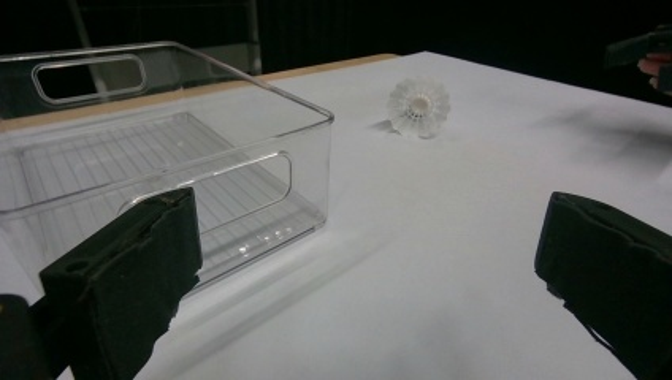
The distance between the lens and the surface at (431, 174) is 30.3 centimeters.
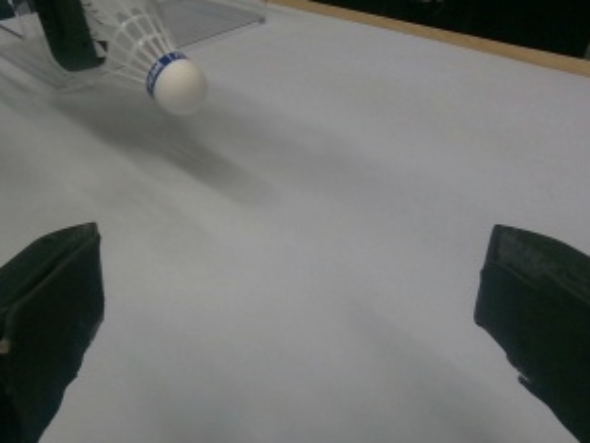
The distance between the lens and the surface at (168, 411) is 15.5 centimeters.
